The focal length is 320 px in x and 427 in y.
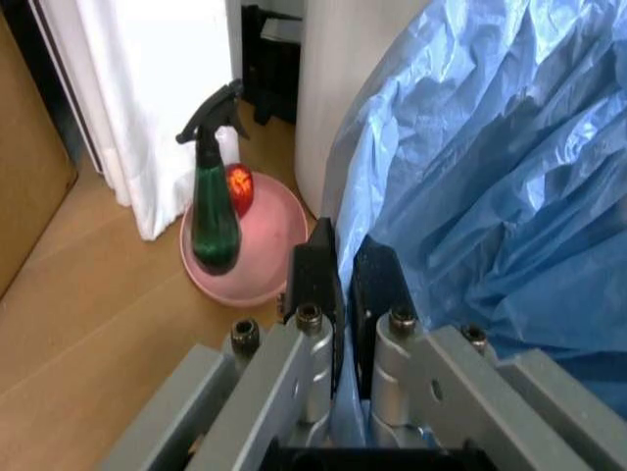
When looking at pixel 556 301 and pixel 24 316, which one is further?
pixel 24 316

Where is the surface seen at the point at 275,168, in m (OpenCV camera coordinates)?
(-0.076, -0.108, 0.665)

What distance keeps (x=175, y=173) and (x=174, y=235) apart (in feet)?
0.290

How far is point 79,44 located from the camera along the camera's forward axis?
1.279 feet

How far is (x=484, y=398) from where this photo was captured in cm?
6.2

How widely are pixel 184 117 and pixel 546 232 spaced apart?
457mm

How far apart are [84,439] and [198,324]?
0.173m

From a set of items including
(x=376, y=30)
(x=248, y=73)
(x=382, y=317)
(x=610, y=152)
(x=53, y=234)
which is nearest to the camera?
(x=382, y=317)

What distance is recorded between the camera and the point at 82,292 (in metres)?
0.491

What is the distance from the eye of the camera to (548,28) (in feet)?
0.489

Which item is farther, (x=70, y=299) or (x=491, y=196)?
(x=70, y=299)

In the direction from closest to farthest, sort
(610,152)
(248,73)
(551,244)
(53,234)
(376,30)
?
(610,152) < (551,244) < (376,30) < (53,234) < (248,73)

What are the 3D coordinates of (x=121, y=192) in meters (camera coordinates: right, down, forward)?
(-0.329, -0.058, 0.548)

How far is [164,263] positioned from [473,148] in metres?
0.493

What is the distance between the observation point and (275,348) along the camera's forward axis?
0.256 ft

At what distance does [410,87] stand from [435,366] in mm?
93

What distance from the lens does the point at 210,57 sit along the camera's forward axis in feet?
1.467

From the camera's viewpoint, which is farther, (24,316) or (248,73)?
(248,73)

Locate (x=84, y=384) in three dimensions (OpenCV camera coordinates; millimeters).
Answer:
(-313, 151, 434)

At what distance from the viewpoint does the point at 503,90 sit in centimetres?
16.5

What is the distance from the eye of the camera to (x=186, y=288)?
517 millimetres

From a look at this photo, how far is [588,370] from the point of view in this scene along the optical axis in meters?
0.204

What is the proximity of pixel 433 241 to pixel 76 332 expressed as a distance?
0.505 meters
